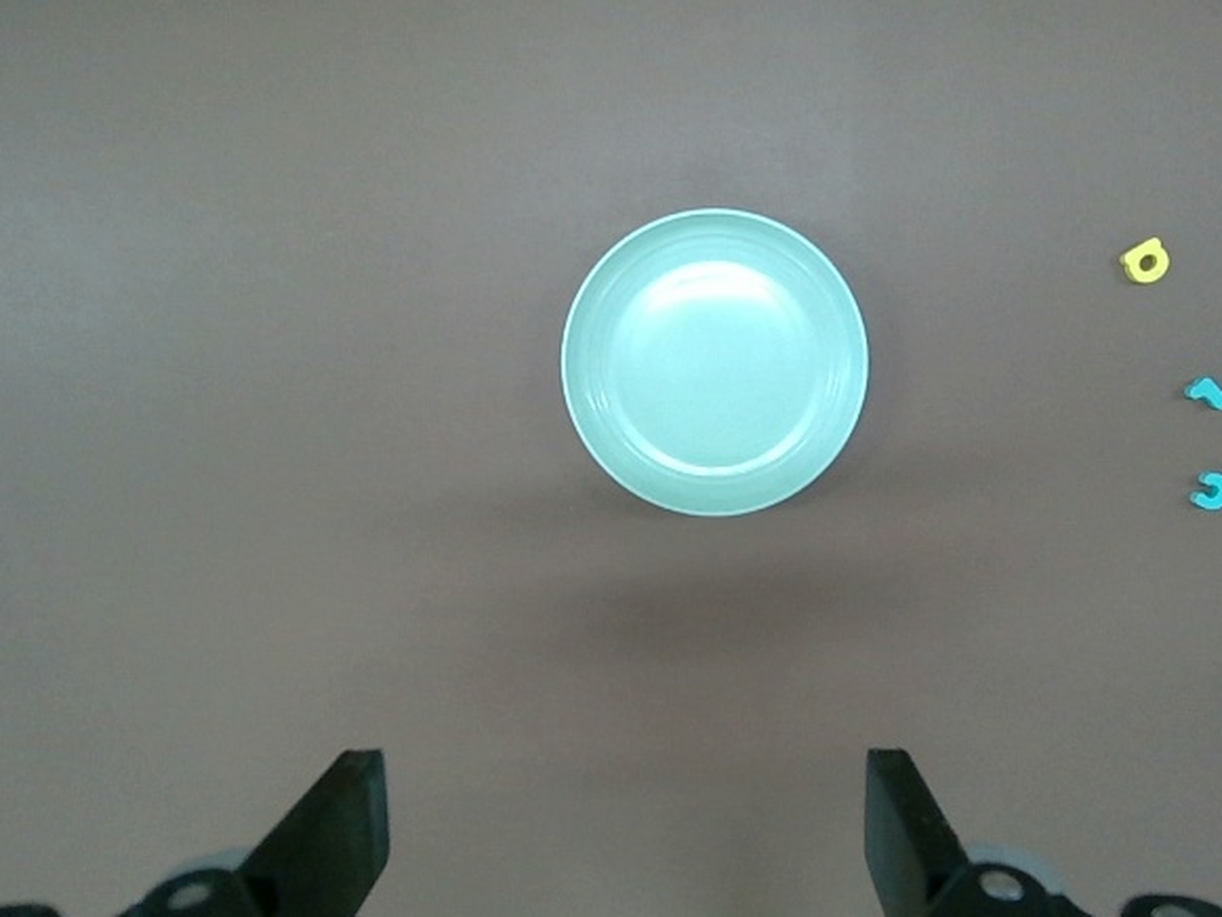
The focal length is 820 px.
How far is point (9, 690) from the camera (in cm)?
62.0
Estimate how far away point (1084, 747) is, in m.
0.585
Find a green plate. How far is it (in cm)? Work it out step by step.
Location: (711, 350)
Opposite edges: (562, 361), (867, 361)
Size in the image = 867 - 562 = 305 px
Actual size ≈ 19.7 cm
Distance = focal length × actual size / size in the image = 820 × 19.7 / 305 = 53.0 cm
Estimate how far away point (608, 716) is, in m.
0.599
